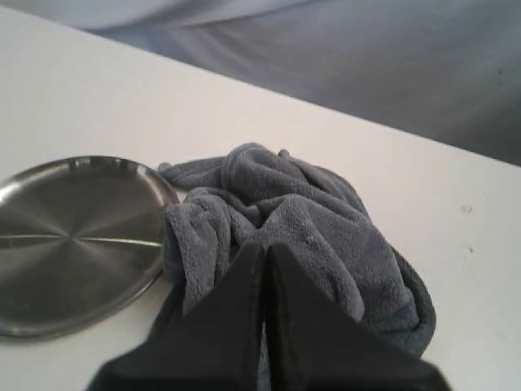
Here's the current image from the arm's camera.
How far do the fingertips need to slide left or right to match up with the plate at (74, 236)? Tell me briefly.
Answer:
22.4 centimetres left to line up with the plate at (74, 236).
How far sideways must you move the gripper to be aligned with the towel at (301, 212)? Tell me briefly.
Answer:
Something like 4.4 centimetres right.
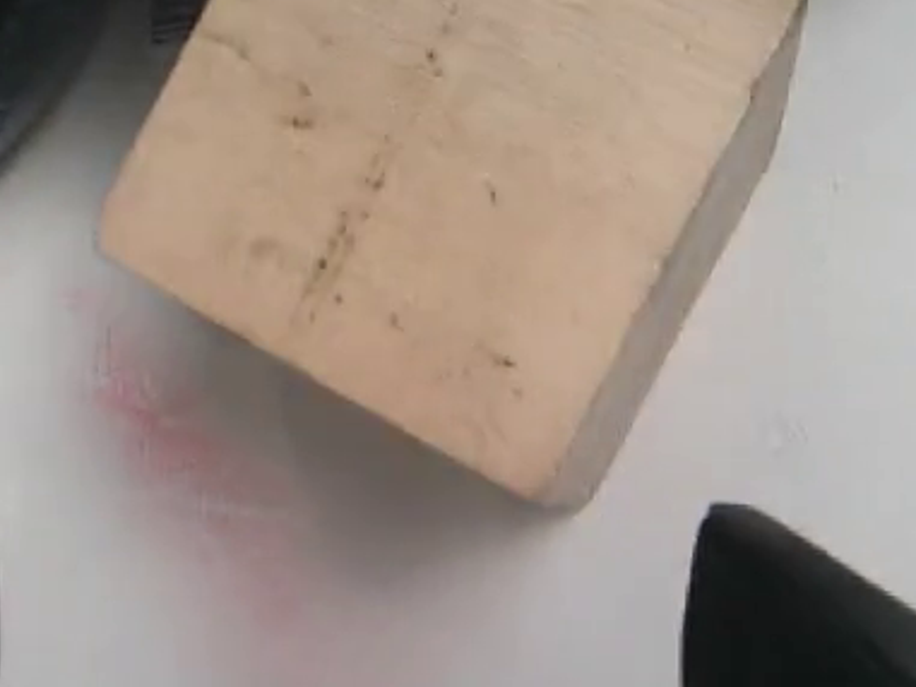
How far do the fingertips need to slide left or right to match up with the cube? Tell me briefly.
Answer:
1.6 centimetres right to line up with the cube.
